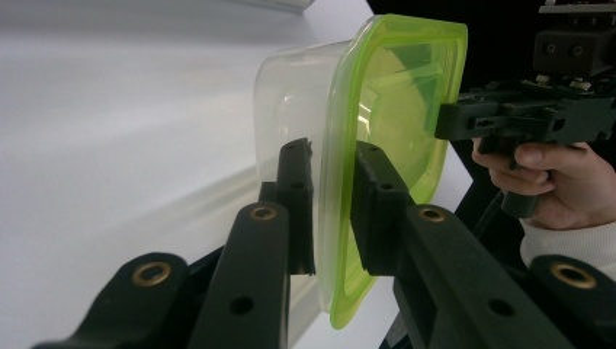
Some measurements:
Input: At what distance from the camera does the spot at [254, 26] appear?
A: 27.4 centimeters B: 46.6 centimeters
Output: A
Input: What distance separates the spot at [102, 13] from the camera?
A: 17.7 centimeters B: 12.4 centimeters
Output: A
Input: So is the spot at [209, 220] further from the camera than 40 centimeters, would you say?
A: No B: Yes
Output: A
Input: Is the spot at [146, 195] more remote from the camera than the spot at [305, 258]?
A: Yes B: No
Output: A
